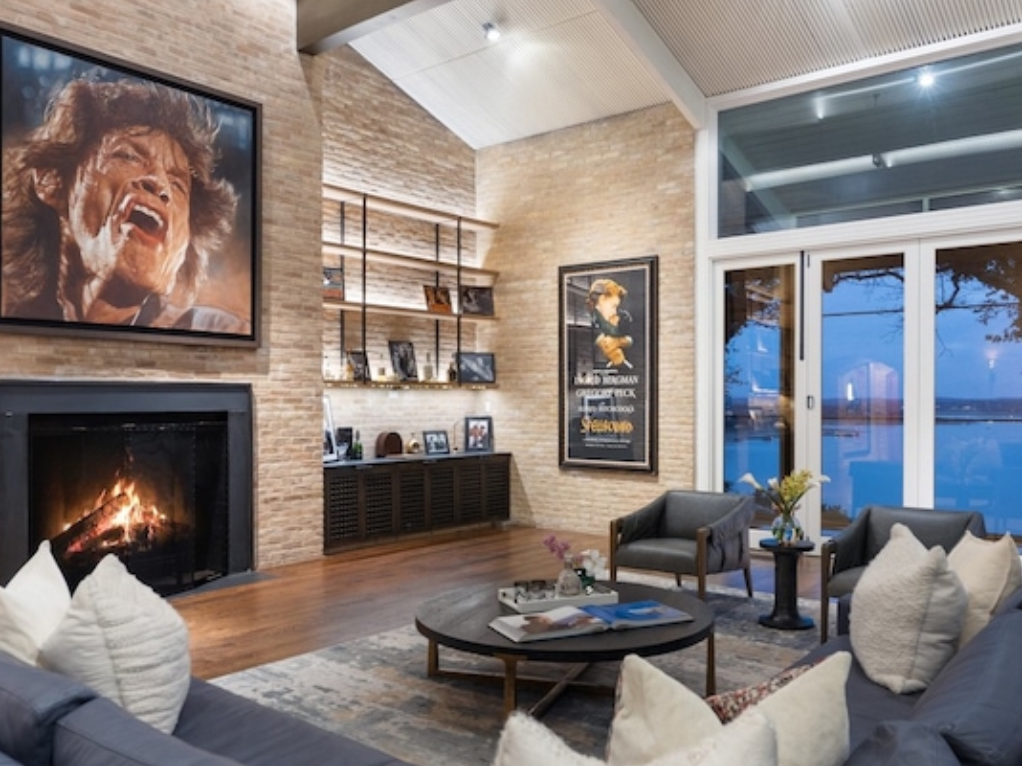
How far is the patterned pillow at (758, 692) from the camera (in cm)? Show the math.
Opposite edges: (707, 704), (812, 666)
Real size ≈ 20.6 cm
Size in the image = √((812 − 707)² + (704 − 666)²) = 112 px
Focal length ≈ 850 px
Depth = focal length × real size ÷ size in the image = 850 × 20.6 ÷ 112 = 156.3 cm
